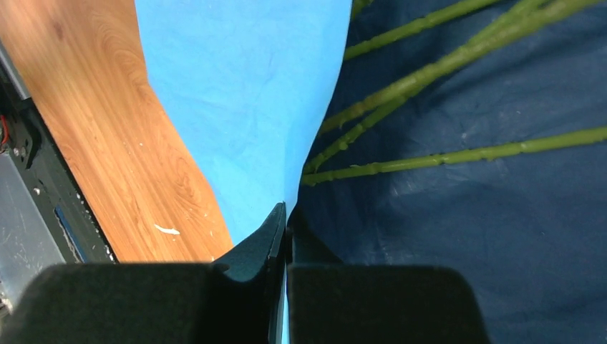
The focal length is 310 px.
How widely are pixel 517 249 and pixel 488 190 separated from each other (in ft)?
0.083

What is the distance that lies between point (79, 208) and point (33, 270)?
0.254 meters

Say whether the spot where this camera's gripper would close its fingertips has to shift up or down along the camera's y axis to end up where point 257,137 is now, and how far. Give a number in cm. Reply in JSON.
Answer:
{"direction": "up", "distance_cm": 3.8}

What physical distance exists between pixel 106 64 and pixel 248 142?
0.167m

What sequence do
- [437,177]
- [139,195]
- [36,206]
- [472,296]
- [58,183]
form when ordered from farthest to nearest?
[36,206] > [58,183] > [139,195] > [437,177] > [472,296]

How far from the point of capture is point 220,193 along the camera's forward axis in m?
0.201

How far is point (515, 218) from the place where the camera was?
117mm

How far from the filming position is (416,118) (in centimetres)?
12.9

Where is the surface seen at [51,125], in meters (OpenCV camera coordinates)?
(-0.275, -0.049, 0.336)

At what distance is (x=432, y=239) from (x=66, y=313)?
5.33 inches

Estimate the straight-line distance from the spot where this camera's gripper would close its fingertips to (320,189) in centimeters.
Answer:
2.3

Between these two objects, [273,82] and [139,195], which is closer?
[273,82]

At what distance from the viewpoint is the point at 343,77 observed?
0.143 meters

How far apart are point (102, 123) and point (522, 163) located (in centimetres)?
31.0

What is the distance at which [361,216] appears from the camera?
153 mm

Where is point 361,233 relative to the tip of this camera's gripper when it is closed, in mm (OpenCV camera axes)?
(36, 13, 6)

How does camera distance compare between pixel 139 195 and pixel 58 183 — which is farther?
pixel 58 183

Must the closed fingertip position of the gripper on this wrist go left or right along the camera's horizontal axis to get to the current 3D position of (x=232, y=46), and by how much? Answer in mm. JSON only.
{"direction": "left", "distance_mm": 32}

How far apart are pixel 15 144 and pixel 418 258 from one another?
48.1 centimetres

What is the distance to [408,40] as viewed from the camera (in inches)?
4.93

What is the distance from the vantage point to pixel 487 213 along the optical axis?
12.2 centimetres

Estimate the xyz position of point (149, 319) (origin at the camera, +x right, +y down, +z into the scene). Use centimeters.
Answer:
(-1.5, 1.4, 3.0)

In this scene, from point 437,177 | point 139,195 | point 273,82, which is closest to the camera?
point 437,177

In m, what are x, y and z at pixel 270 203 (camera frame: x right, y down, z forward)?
(-0.017, 0.019, 0.171)

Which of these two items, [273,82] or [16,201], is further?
[16,201]

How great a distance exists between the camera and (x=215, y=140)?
0.627 ft

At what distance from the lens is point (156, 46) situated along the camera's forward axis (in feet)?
0.663
